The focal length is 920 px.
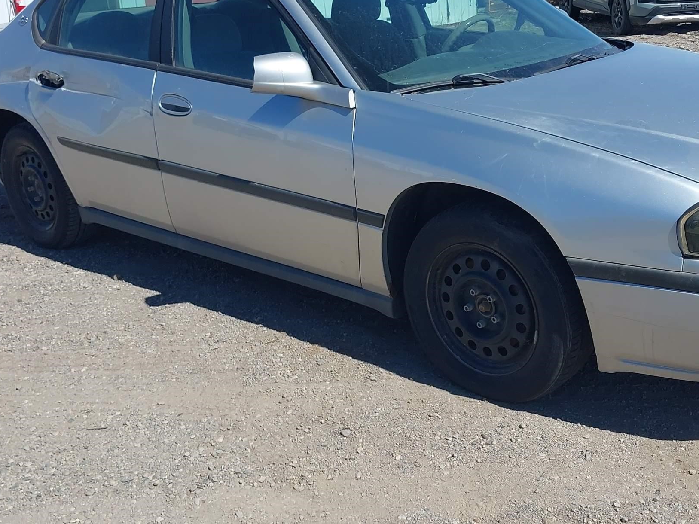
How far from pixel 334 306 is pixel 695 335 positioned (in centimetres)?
203

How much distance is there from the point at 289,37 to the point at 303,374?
57.6 inches

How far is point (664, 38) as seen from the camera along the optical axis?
48.3 ft

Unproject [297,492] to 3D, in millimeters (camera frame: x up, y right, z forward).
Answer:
(-770, -169, 3170)

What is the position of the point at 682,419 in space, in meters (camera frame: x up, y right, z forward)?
(-0.60, 1.26, 3.44)

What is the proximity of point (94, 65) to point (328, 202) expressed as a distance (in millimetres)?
1752

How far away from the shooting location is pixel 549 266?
3238 millimetres

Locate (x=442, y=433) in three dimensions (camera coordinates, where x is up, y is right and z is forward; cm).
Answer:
(-63, 35, 344)

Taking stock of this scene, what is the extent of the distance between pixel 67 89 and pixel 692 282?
11.4ft

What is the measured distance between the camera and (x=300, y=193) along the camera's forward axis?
155 inches

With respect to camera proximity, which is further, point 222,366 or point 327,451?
point 222,366

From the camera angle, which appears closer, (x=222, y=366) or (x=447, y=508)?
(x=447, y=508)

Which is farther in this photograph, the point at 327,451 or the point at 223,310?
the point at 223,310

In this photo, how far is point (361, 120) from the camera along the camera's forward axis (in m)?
3.69

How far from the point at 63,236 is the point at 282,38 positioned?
2152mm

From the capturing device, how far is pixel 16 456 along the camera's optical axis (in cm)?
352

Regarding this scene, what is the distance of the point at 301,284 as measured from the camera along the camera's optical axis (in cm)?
426

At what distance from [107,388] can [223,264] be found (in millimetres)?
1454

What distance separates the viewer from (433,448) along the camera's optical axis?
3353 millimetres

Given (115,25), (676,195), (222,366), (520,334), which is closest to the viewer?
(676,195)

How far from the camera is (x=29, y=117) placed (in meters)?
5.26

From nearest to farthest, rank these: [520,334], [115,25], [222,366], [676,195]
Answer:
1. [676,195]
2. [520,334]
3. [222,366]
4. [115,25]

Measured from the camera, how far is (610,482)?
3.09 meters
